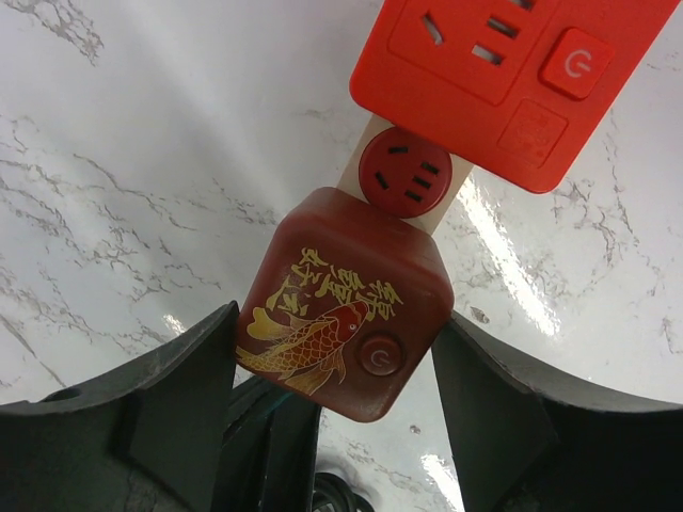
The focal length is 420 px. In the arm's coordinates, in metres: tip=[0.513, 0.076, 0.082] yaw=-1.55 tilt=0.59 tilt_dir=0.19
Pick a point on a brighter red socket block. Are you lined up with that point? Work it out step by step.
Brighter red socket block: pixel (501, 75)
Spot straight below the gripper: (349, 261)
Error right in the image: about 0.044 m
Error up in the image: about 0.076 m
Image right, in the arm's axes = (cos(yaw), sin(yaw)) = (cos(-1.55), sin(-1.55)) = (0.021, -1.000)
Image up, in the arm's axes = (-sin(yaw), cos(yaw)) = (1.000, 0.021)
Move = error right * image right + error up * image up = 0.044 * (0.021, -1.000) + 0.076 * (1.000, 0.021) = (0.077, -0.042) m
Target = tip + move = (0.513, 0.076) + (0.077, -0.042) = (0.590, 0.034) m
Distance to move = sqrt(0.077^2 + (-0.042)^2) = 0.088 m
Lined up (within 0.02 m)? 0.088 >= 0.02, so no
